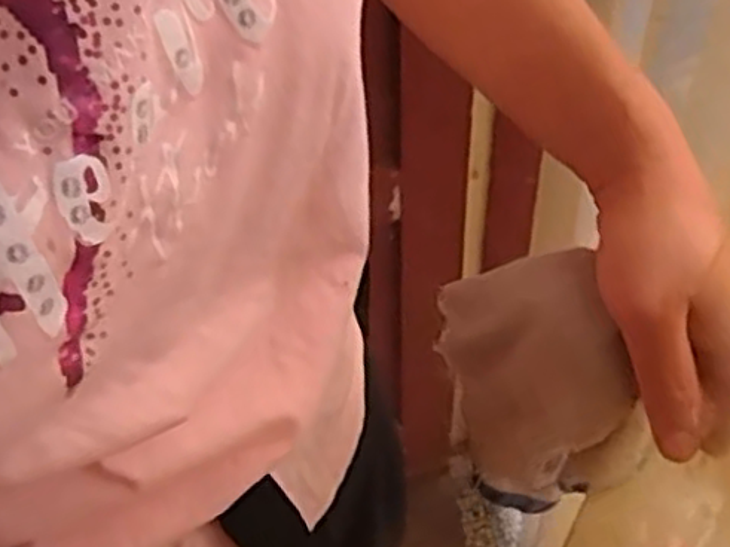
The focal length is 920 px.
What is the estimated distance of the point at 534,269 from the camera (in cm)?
39.2

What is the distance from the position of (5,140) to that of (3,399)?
0.234 feet

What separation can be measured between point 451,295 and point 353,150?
0.11m

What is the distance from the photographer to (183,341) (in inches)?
12.99

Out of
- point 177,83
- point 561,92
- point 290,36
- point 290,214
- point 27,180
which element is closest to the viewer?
point 27,180

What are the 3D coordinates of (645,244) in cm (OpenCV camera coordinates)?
(10.7, -1.1, 35.3)

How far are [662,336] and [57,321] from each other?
216 mm

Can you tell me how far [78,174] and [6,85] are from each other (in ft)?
0.09

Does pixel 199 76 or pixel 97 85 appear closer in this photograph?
pixel 97 85

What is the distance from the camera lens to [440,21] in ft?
1.37

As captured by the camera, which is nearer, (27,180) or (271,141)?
(27,180)

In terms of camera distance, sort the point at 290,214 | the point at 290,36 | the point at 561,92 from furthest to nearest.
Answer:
the point at 561,92
the point at 290,214
the point at 290,36

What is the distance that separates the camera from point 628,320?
1.157 feet

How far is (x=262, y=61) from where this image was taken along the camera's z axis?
27.2 centimetres

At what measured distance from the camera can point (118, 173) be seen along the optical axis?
238 millimetres

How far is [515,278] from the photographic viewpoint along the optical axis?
398 mm

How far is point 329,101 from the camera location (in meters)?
0.31

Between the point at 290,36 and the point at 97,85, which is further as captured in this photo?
the point at 290,36

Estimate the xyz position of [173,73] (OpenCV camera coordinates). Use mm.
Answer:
(-52, -54, 248)

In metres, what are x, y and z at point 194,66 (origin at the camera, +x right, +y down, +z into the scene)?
(-0.047, -0.057, 0.253)

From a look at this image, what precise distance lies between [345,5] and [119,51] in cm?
9.4

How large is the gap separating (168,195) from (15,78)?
57 millimetres

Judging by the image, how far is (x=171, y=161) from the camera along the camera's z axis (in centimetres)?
25.8
